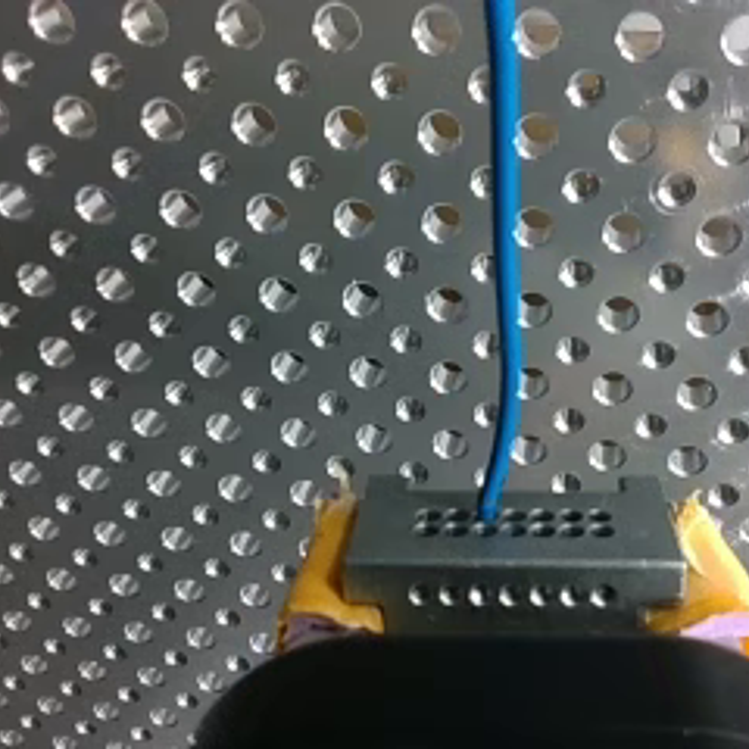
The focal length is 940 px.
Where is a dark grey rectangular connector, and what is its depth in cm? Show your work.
Pixel: (563, 569)
Edge pixels: (347, 555), (681, 555)
Size in the image = 681 - 347 = 334 px
Actual size: about 4.0 cm
Distance from the camera = focal length * actual size / size in the image = 940 * 4.0 / 334 = 11.3 cm
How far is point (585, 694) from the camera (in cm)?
7.2
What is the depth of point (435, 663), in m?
0.075
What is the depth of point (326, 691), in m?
0.072
